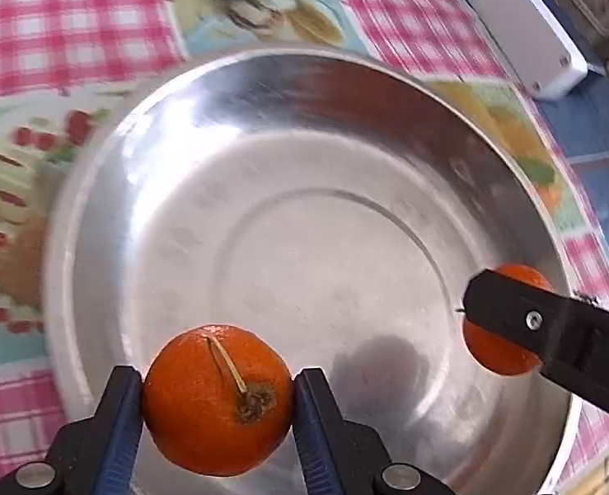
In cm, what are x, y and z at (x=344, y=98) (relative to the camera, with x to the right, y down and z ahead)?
(2.1, -7.3, 24.3)

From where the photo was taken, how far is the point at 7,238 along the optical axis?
0.561ft

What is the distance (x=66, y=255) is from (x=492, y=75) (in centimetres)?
31.5

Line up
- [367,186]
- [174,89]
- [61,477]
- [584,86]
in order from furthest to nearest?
1. [584,86]
2. [367,186]
3. [174,89]
4. [61,477]

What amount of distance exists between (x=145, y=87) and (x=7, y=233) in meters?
0.08

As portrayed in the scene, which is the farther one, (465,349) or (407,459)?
(465,349)

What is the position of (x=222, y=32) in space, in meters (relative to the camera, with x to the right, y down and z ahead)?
(-0.041, -0.118, 0.257)

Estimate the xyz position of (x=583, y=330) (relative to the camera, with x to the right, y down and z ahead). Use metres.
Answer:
(0.060, 0.017, 0.095)

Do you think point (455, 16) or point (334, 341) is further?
point (455, 16)

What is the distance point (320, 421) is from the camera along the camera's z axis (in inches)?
3.76

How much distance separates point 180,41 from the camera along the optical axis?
0.798 feet

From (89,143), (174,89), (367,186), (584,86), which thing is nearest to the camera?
(89,143)

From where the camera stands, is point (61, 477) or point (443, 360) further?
point (443, 360)

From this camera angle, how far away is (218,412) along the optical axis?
0.10 metres

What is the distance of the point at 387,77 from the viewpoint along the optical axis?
24.0cm

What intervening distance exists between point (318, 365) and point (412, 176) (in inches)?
4.44

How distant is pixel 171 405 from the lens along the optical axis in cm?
10.2

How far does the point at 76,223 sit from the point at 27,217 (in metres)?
0.04

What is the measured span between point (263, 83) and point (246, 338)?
0.461 feet

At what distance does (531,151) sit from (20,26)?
319 millimetres

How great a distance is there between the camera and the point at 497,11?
0.36 m

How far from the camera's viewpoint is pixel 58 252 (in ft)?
0.47

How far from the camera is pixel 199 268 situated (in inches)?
7.72
